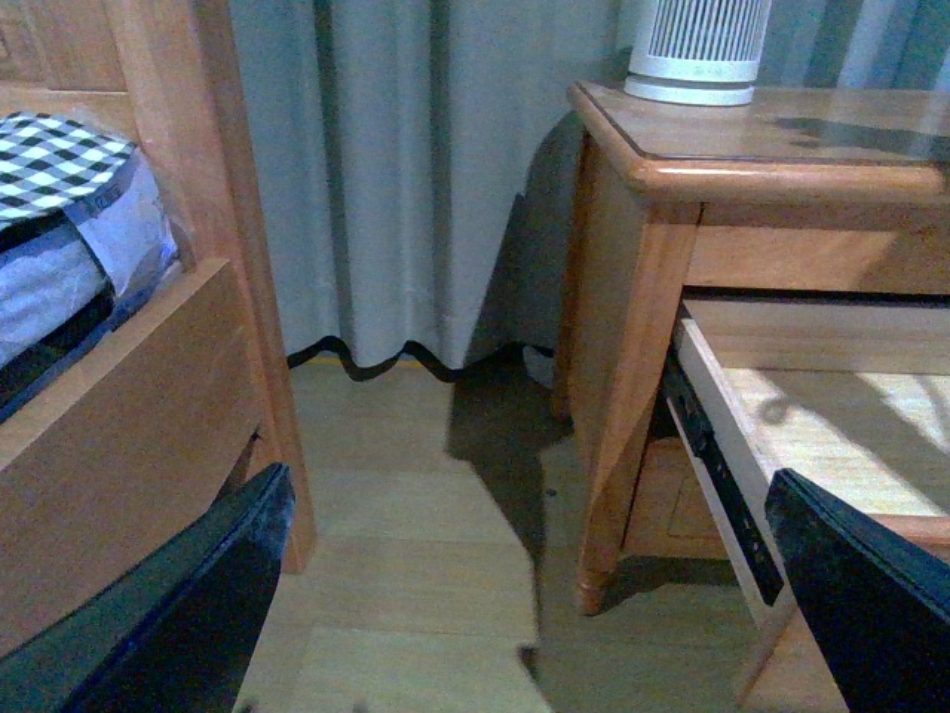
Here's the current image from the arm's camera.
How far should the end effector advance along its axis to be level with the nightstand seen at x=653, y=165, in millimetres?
312
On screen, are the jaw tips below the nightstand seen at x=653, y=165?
yes
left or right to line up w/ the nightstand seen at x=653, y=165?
right
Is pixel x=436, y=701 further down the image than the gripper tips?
yes
